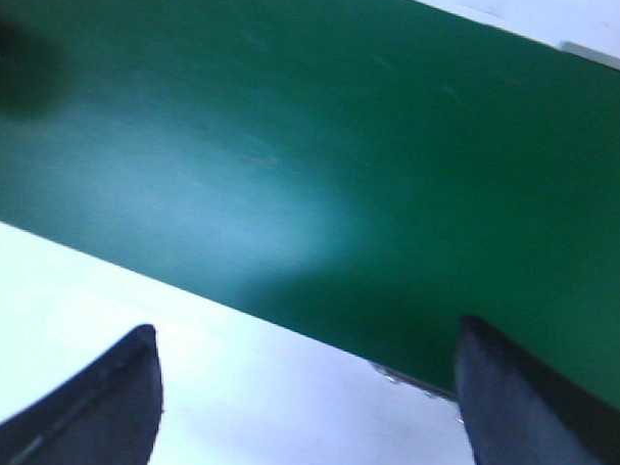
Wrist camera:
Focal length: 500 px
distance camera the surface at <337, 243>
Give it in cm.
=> 20.4
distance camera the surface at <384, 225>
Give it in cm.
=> 20.5
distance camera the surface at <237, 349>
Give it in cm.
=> 26.7
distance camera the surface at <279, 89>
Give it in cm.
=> 20.9
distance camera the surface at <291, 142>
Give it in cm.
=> 20.7
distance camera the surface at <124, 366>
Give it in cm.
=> 9.4
